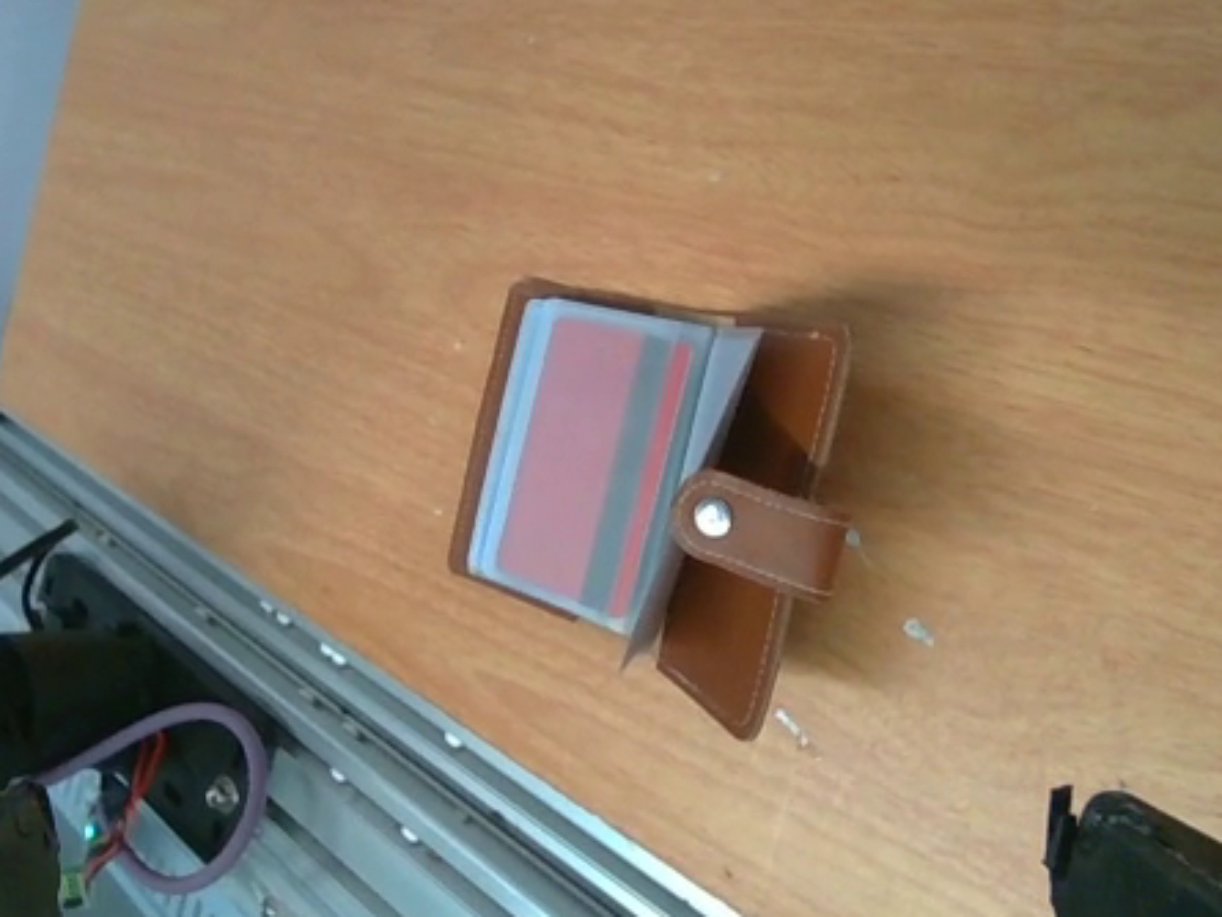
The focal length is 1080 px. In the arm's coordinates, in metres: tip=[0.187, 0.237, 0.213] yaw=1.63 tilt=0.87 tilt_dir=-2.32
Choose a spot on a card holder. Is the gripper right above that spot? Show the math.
Card holder: at (762, 550)
Spot straight below the gripper: (1105, 702)
Offset right in the picture ~ -0.057 m
Offset up in the picture ~ 0.034 m
Picture right, in the arm's axes = (cos(yaw), sin(yaw)) = (cos(1.63), sin(1.63)) = (-0.059, 0.998)
Picture up, in the arm's axes = (-sin(yaw), cos(yaw)) = (-0.998, -0.059)
Move = offset right * picture right + offset up * picture up = -0.057 * (-0.059, 0.998) + 0.034 * (-0.998, -0.059) = (-0.031, -0.059) m
Target = tip + move = (0.187, 0.237) + (-0.031, -0.059) = (0.156, 0.178) m
Distance to move = sqrt((-0.031)**2 + (-0.059)**2) = 0.067 m
Lined up (within 0.02 m)? 0.067 >= 0.02, so no
